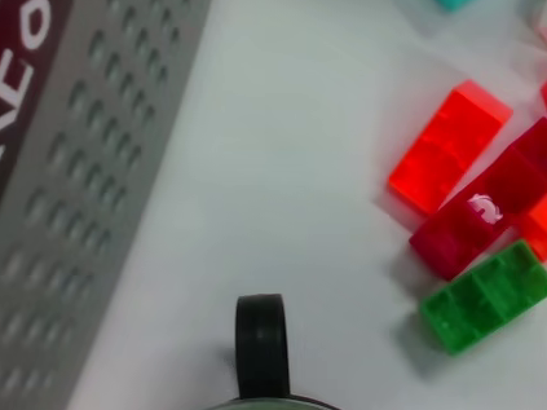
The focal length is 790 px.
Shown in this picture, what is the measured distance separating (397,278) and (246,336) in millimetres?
57

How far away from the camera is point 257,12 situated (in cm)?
23.1

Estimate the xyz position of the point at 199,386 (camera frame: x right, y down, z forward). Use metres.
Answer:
(-0.019, 0.048, 0.211)

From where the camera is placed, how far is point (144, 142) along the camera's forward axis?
193 millimetres

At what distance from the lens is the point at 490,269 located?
20.4cm

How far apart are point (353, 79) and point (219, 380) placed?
9.2 cm

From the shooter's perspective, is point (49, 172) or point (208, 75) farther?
point (208, 75)

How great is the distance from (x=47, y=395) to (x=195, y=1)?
0.103m

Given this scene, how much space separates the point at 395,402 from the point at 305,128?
0.078 meters

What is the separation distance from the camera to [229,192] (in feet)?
0.725

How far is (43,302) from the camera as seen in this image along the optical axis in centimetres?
15.9

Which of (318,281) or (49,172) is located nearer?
(49,172)

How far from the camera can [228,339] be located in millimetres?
213

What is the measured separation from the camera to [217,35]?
23.0 centimetres

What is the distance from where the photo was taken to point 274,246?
0.713 feet

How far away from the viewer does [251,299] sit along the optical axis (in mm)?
181

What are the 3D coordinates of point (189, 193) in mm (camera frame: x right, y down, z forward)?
(-24, -3, 221)

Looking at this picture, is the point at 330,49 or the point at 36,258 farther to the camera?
the point at 330,49

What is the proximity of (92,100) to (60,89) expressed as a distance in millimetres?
15

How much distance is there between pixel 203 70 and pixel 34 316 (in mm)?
97

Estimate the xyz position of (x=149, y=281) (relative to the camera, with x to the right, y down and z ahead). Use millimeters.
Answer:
(-34, 21, 217)
